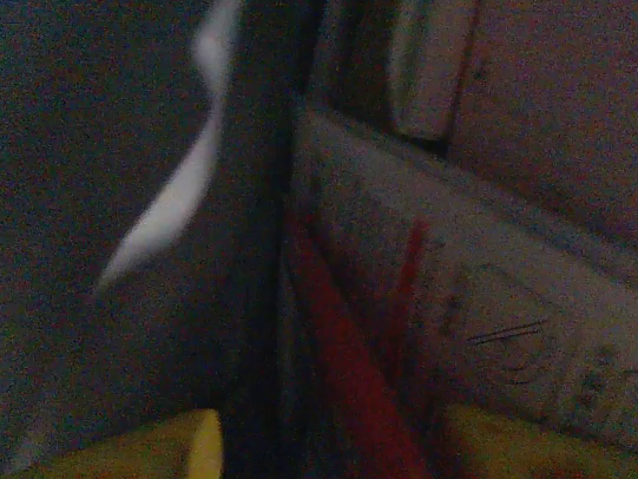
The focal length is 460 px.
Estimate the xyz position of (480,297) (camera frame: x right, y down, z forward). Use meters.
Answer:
(0.029, 0.010, 0.082)

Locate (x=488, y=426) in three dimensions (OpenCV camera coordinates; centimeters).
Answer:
(2.9, 3.2, 7.7)

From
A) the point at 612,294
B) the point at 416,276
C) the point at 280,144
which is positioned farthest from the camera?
the point at 280,144

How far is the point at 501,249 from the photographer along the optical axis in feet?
0.26

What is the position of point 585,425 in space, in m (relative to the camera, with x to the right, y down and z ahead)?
(0.042, 0.029, 0.071)

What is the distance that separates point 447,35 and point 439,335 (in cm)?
6.4

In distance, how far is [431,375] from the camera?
92 mm

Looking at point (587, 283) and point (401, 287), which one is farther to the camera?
point (401, 287)

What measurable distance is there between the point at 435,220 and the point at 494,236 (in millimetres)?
13

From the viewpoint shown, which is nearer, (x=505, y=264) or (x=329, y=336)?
(x=505, y=264)

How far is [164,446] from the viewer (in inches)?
2.86

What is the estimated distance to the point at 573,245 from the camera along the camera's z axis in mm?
71

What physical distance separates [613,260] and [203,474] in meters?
0.08

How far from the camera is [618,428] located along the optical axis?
67mm

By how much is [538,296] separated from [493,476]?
0.03 metres

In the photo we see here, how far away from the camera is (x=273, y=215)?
161 mm

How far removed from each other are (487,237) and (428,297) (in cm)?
1.8

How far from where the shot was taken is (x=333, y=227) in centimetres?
12.1

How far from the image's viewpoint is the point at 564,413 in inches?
2.88

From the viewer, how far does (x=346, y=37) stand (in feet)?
0.44

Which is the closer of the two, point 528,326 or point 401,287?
point 528,326

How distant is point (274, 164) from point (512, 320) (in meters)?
0.10

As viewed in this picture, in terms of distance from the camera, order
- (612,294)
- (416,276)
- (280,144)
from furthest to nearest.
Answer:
(280,144) > (416,276) > (612,294)
